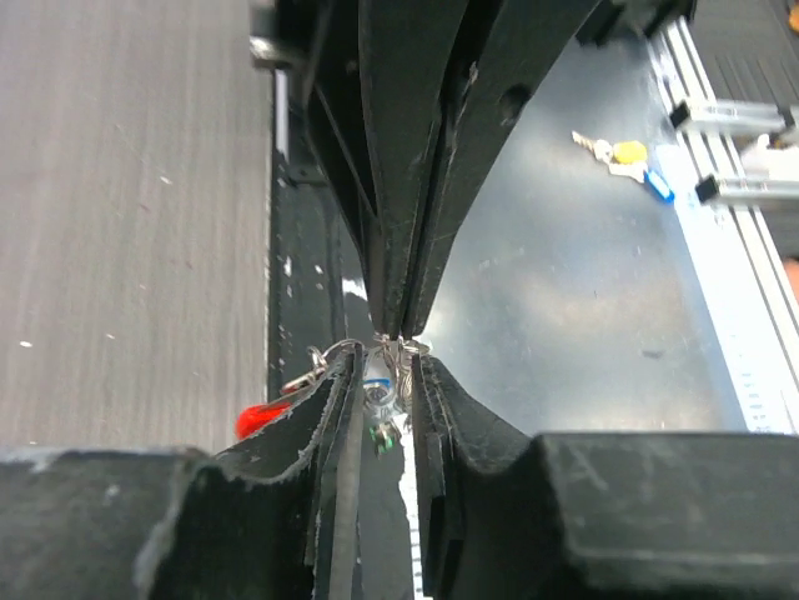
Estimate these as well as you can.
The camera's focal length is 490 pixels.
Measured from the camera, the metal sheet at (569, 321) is 50 centimeters away.
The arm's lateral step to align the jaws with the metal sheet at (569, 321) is 18 centimeters to the right.
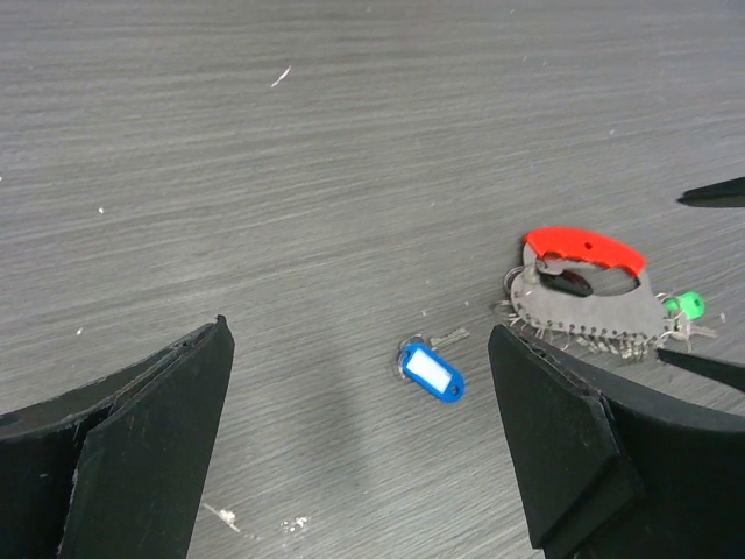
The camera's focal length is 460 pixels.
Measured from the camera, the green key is 38 centimeters away.
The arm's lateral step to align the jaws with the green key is 27 centimeters to the right.
